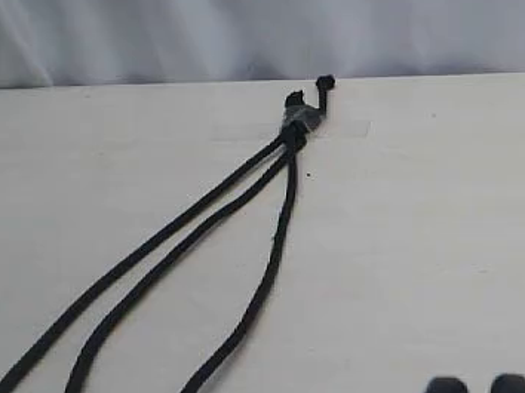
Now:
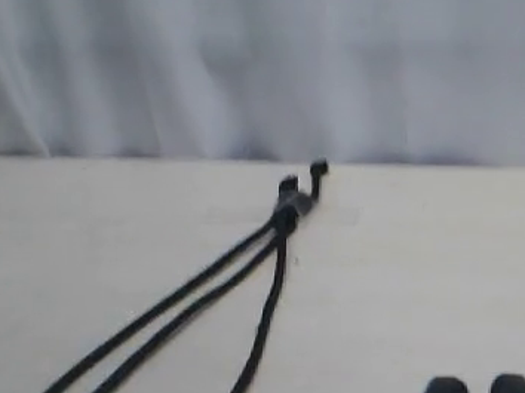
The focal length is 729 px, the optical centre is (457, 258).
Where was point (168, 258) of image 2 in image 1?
[179, 179]
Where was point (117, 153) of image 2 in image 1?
[121, 80]
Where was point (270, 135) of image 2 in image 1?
[273, 53]
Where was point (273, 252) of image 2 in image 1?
[284, 168]
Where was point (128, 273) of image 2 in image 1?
[141, 195]
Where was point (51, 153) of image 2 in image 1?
[54, 84]
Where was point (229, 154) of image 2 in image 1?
[233, 74]
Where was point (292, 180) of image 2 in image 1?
[298, 94]
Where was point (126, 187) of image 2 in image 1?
[133, 113]
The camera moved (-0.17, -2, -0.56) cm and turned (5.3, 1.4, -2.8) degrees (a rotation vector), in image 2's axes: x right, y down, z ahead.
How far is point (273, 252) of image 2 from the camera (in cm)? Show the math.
In image 1: (284, 168)
Lens distortion: small
Without the rotation = (284, 168) rotated by (-5.3, -1.4, 2.8) degrees = (269, 227)
Parallax in y = 227 − 252 = -25 px
Pixels from centre = 227 − 258 = -31 px
Depth = (focal length × move down − pixels from centre × move ahead) / parallax = (729 × (-2) − (-31) × (-0.56)) / (-25) = (-1458 − 17.36) / (-25) = -1475.36 / (-25) = 59.0 cm
